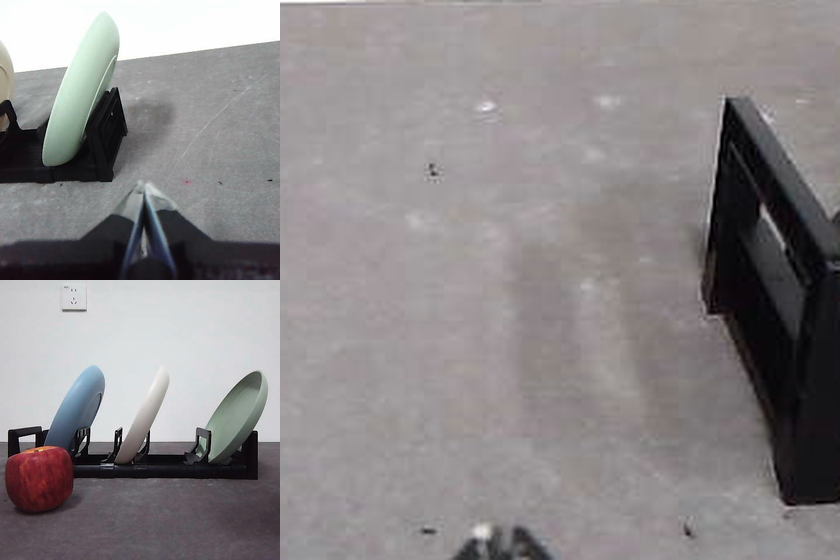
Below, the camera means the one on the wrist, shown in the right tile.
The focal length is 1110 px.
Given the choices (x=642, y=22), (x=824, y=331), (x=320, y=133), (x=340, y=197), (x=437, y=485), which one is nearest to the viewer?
(x=824, y=331)

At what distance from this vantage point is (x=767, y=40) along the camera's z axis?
68.2 cm

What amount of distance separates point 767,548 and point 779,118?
1.047ft

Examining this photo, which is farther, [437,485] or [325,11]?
[325,11]

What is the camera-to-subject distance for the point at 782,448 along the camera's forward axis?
0.327m

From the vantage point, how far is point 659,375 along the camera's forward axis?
14.77 inches

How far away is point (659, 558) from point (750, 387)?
90 millimetres

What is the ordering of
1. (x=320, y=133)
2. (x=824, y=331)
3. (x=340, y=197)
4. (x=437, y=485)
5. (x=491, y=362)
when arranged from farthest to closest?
1. (x=320, y=133)
2. (x=340, y=197)
3. (x=491, y=362)
4. (x=437, y=485)
5. (x=824, y=331)

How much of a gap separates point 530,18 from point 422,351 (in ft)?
1.264

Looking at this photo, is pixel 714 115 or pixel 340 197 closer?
pixel 340 197

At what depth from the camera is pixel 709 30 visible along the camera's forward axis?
0.700 metres

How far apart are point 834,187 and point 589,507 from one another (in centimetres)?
24.9

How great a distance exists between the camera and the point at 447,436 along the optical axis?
340mm

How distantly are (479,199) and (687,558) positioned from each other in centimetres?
23.0

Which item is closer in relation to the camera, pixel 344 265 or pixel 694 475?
pixel 694 475

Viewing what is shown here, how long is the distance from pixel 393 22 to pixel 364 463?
432 mm

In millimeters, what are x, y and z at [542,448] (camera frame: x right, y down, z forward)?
(-5, 52, 337)

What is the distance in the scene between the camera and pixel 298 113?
569mm

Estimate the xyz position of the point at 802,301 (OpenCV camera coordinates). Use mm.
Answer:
(68, 6, 316)

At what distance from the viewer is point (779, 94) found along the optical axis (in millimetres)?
605

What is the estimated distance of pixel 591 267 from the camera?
438 millimetres

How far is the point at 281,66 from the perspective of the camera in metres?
0.628

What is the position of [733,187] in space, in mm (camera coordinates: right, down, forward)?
(59, -32, 387)
